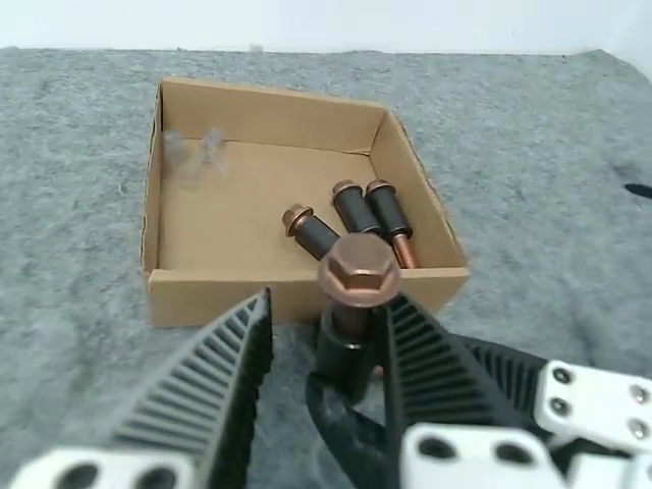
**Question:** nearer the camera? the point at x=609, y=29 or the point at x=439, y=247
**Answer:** The point at x=439, y=247

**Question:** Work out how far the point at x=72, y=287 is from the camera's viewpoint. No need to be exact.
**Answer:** 0.23m

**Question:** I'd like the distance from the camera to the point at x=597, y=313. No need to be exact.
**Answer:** 0.30m

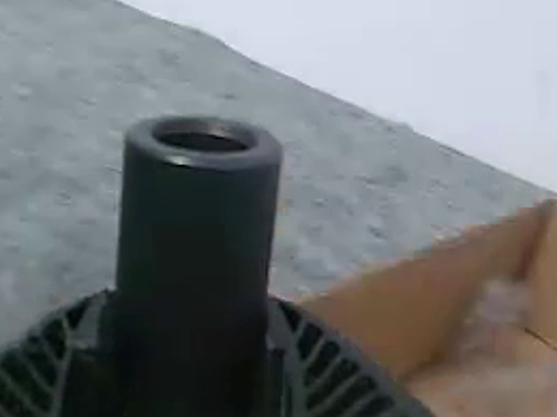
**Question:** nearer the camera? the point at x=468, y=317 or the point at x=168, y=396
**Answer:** The point at x=168, y=396

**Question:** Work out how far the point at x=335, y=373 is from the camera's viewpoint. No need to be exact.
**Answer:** 0.11m

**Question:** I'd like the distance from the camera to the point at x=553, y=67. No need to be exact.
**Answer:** 0.43m

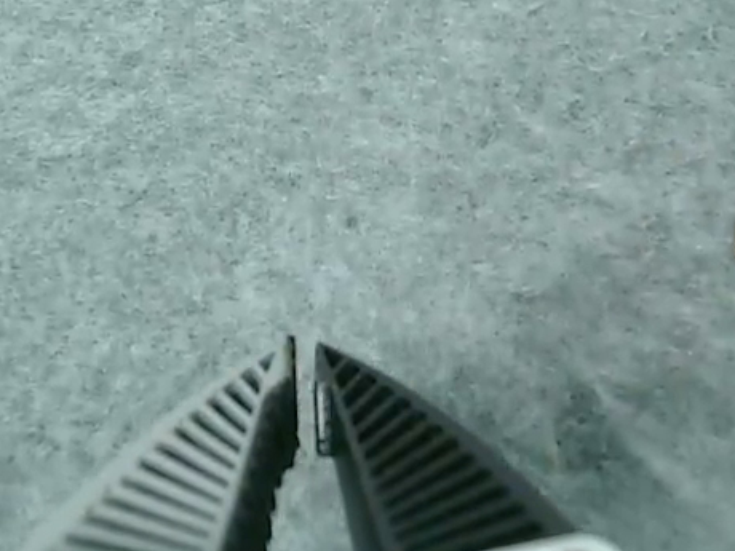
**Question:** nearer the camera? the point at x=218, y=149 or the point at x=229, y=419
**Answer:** The point at x=229, y=419

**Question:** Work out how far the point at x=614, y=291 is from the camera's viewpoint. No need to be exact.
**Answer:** 0.22m

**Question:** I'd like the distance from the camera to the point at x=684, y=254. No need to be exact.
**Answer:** 0.22m

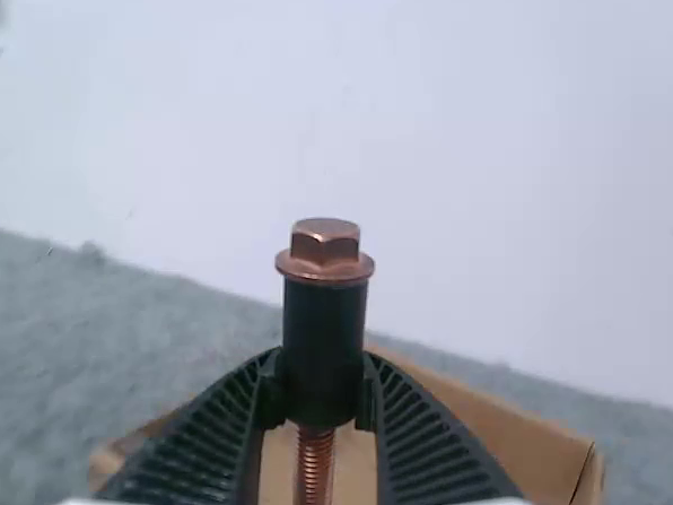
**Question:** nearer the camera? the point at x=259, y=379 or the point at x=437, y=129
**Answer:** The point at x=259, y=379

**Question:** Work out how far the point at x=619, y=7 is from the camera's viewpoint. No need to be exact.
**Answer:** 0.33m

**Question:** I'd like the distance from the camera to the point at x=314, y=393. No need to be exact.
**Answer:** 0.12m

